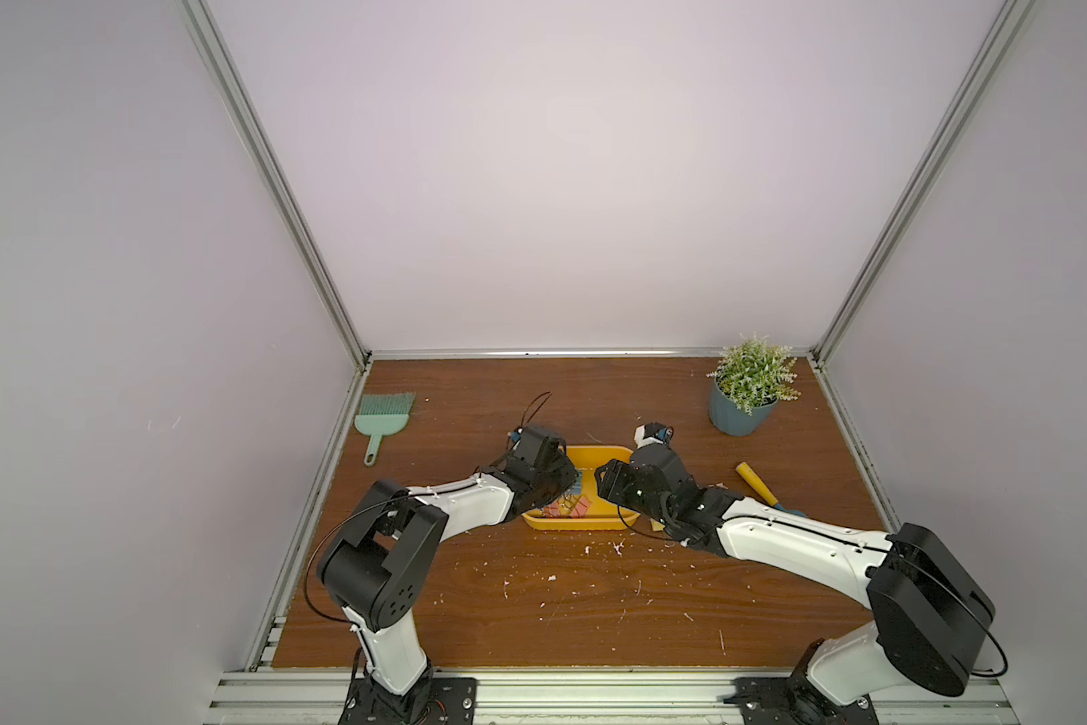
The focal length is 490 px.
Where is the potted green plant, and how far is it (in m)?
(751, 377), 0.957 m
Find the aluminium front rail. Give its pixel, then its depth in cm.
(602, 700), 76.2 cm
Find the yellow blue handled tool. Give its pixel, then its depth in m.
(744, 469), 0.997 m
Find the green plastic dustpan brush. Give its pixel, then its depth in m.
(380, 414), 1.122 m
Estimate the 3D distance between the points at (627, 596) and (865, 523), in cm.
49.9
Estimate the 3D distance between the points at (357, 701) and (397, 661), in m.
0.23
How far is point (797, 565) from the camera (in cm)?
52.6
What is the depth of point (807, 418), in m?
1.13
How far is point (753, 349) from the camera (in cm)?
98.9
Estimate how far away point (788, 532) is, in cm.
53.4
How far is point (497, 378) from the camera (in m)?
1.20
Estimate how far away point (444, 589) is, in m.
0.86
